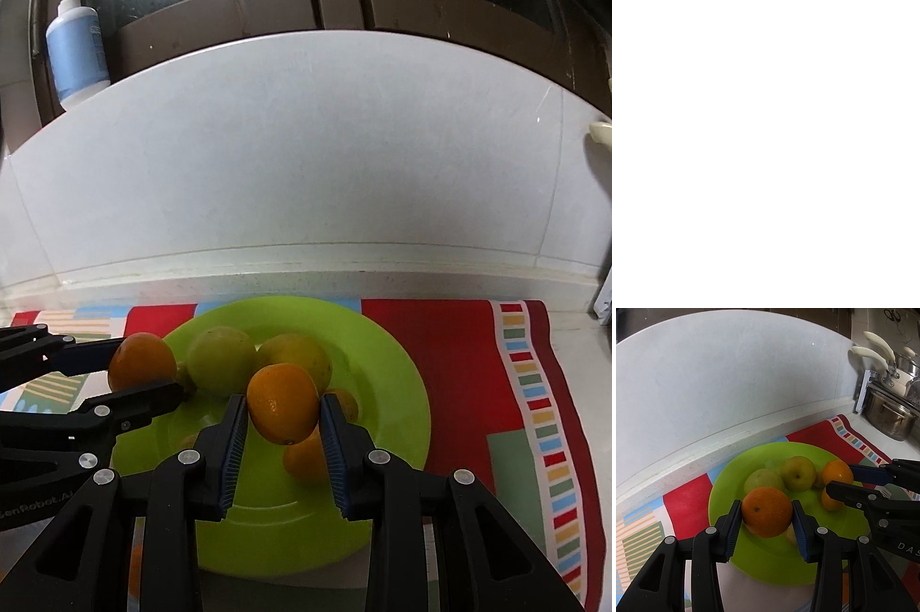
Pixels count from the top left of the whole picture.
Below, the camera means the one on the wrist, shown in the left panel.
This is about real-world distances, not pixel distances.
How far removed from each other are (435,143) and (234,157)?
6.27 inches

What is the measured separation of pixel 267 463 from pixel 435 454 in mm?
108

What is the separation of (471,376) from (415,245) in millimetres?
123

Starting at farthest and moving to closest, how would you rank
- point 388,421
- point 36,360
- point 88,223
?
point 88,223
point 388,421
point 36,360

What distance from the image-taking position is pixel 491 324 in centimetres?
22.3

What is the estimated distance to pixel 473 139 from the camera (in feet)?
0.580

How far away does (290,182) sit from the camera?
8.60 inches

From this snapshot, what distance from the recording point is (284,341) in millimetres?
176

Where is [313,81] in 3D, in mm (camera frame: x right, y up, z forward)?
(9, 163, 164)

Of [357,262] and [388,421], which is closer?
[388,421]

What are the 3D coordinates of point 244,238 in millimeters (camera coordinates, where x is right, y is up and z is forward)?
(-55, 61, 253)

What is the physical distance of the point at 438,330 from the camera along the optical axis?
0.227 meters

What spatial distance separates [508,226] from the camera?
0.719ft

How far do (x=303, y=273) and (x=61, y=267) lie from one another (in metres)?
0.317

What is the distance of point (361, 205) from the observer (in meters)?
0.227

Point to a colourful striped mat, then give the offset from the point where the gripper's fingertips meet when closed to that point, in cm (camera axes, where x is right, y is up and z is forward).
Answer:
(528, 377), offset (20.1, -1.2, 6.1)

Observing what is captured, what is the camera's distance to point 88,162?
0.196m
